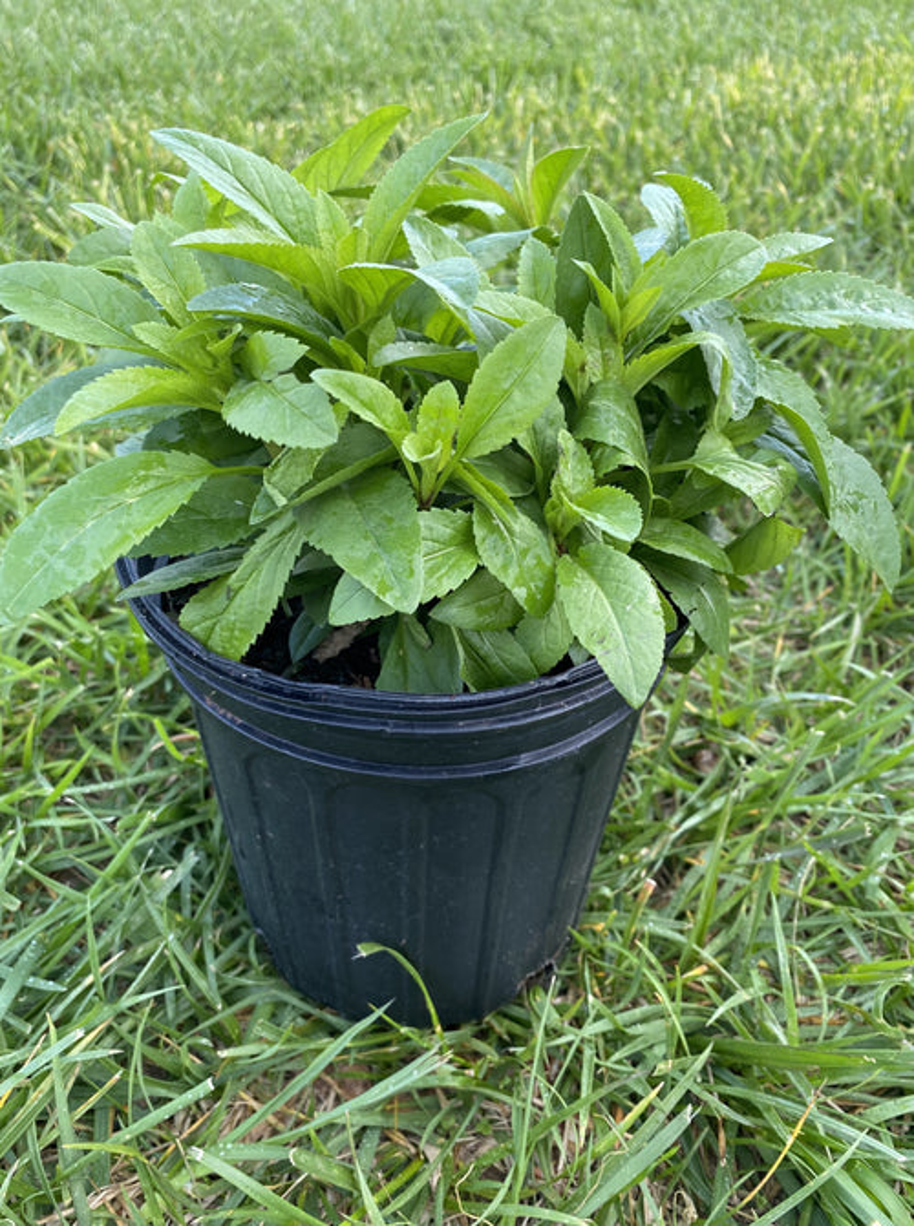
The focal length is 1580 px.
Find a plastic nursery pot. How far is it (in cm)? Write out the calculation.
Pixel: (406, 823)
Edge pixels: (132, 607), (585, 885)
Size in pixels = √((585 - 132)² + (885 - 607)²) = 532 px
Real size ≈ 16.6 cm
Distance = focal length · real size / size in pixels = 1580 · 16.6 / 532 = 49.3 cm
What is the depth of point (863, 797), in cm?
62.9
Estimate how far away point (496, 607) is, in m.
0.45
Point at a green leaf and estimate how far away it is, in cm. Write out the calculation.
Pixel: (247, 181)
Edge pixels: (161, 128), (318, 234)
Size in pixels = √((318 - 161)² + (234 - 128)²) = 189 px
Real size ≈ 5.2 cm
Distance = focal length · real size / size in pixels = 1580 · 5.2 / 189 = 43.5 cm
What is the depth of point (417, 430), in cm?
42.6
